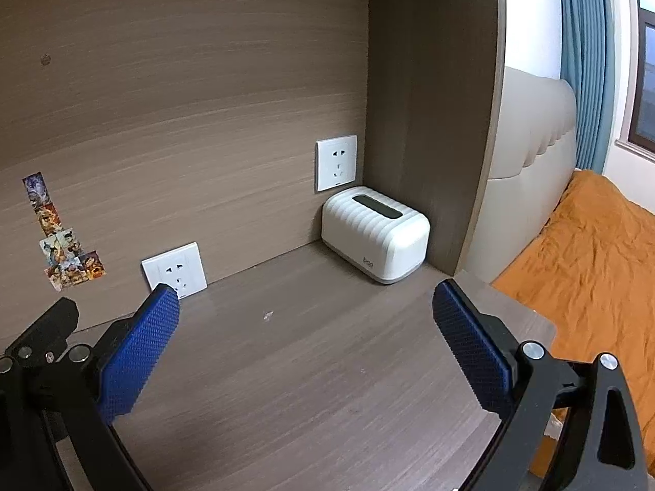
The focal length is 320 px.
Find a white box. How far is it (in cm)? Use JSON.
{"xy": [375, 233], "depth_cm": 44.3}
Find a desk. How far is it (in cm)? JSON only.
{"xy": [306, 416], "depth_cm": 27.5}
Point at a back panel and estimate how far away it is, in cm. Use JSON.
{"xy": [184, 68], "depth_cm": 32.7}
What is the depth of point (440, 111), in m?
0.41
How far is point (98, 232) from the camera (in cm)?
33.1
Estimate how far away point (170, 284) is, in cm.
40.8
